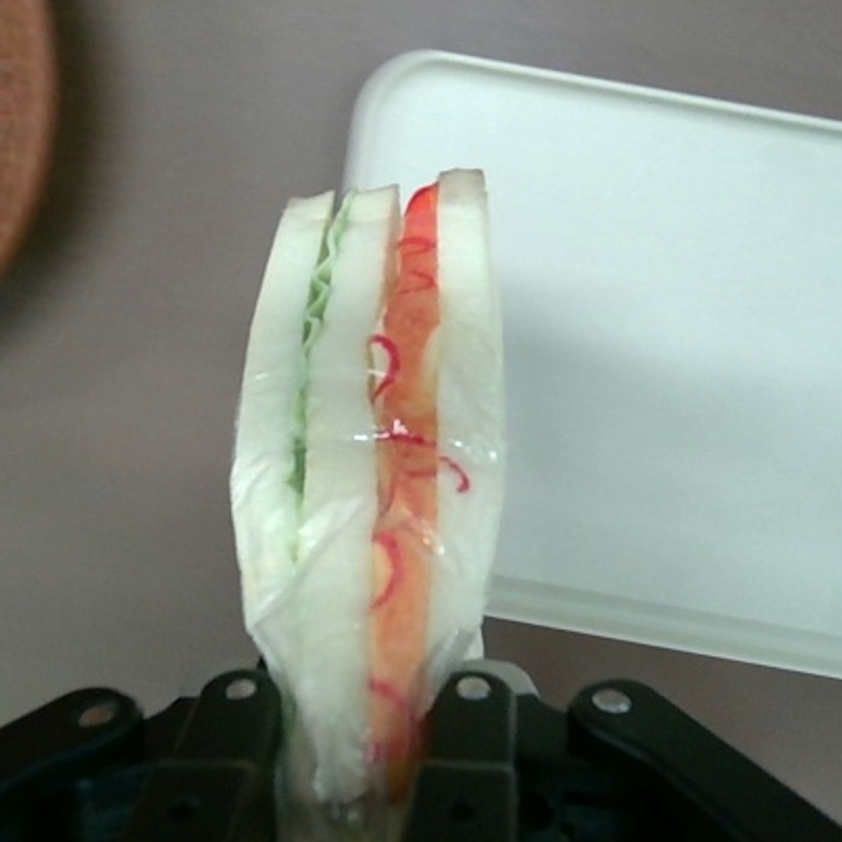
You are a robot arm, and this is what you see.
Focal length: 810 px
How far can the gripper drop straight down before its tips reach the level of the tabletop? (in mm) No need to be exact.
about 238 millimetres
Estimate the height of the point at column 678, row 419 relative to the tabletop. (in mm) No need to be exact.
about 0 millimetres
